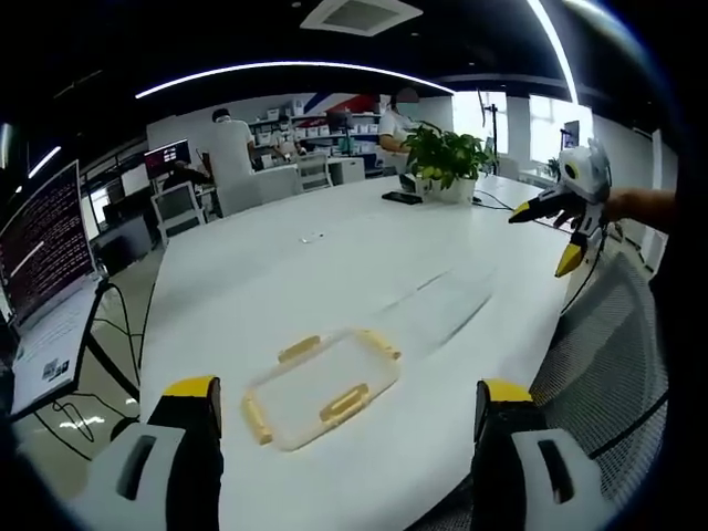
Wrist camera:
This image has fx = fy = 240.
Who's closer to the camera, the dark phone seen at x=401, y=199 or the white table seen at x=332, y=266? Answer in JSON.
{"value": "white table"}
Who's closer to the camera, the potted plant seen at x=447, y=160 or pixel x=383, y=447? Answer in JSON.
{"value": "pixel x=383, y=447"}
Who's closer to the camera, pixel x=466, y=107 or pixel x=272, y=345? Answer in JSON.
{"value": "pixel x=272, y=345"}
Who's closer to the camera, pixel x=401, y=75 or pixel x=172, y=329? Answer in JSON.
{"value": "pixel x=172, y=329"}
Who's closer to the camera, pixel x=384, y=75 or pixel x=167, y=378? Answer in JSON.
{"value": "pixel x=167, y=378"}
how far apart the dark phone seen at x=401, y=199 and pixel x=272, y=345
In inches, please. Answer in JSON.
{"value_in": 29.8}
